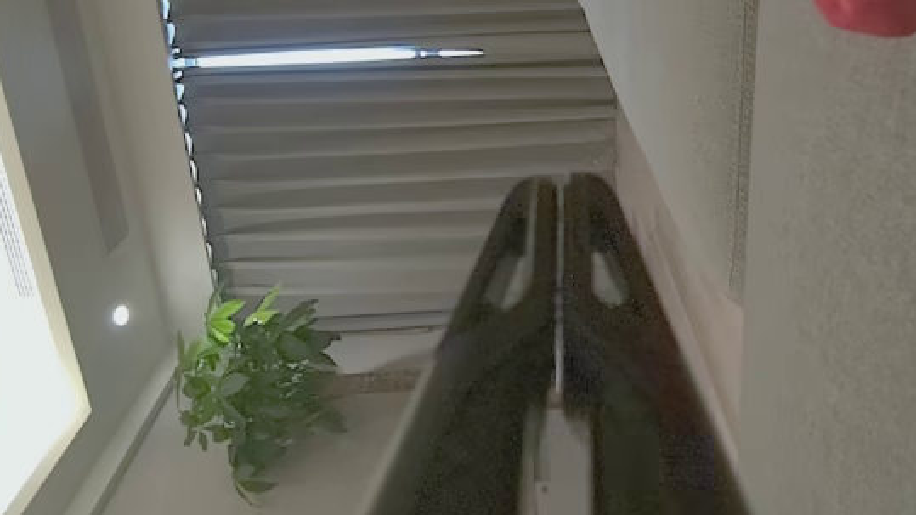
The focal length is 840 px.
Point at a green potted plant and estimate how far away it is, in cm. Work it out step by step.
Position in the image: (252, 376)
Edges: (184, 440), (324, 331)
Apparent span = √((324 - 184)² + (440 - 331)²) = 177 px
Real span ≈ 70.6 cm
Distance from the camera = focal length · real span / apparent span = 840 · 70.6 / 177 = 335.1 cm
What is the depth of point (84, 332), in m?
3.483
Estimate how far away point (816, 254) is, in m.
0.304
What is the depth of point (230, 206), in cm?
400.1
